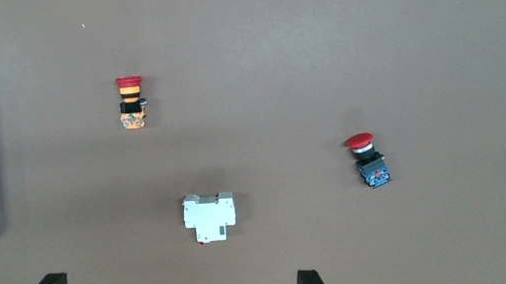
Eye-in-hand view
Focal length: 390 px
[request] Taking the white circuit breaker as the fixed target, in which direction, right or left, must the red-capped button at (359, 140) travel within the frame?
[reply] left
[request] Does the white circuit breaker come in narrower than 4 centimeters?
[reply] no
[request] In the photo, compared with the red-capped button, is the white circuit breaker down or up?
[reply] down
